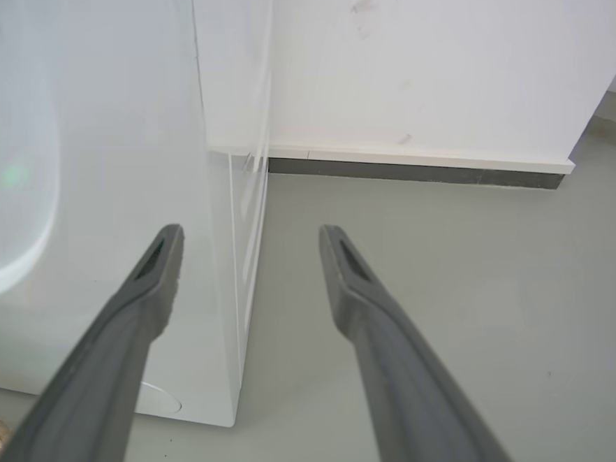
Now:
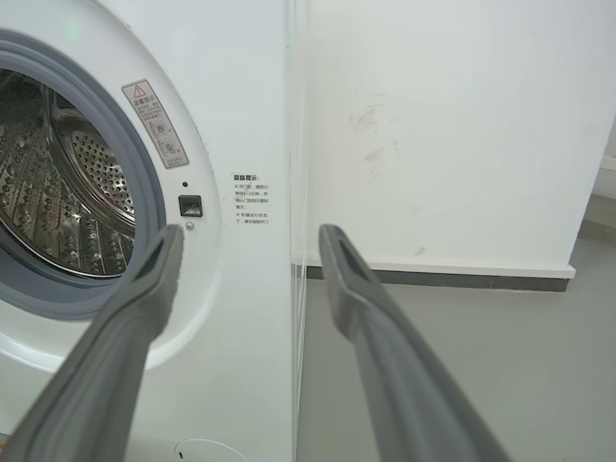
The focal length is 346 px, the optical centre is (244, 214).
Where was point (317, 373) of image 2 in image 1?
[275, 280]
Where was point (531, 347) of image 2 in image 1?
[518, 250]
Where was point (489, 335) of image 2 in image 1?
[474, 236]
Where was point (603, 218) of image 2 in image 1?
[606, 112]
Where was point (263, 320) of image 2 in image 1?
[161, 217]
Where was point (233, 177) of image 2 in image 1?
out of view
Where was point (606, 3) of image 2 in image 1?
out of view
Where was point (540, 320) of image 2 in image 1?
[530, 220]
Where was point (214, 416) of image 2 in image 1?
hidden
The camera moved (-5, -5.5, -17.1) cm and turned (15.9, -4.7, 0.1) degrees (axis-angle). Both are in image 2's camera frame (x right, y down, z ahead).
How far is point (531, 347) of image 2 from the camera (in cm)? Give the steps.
Same point in image 1: (518, 250)
Lens distortion: too large to triangulate
Depth by eye: about 73.1 cm
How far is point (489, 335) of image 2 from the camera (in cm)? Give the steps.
Same point in image 1: (474, 236)
Lens distortion: too large to triangulate
Depth by eye: about 77.5 cm
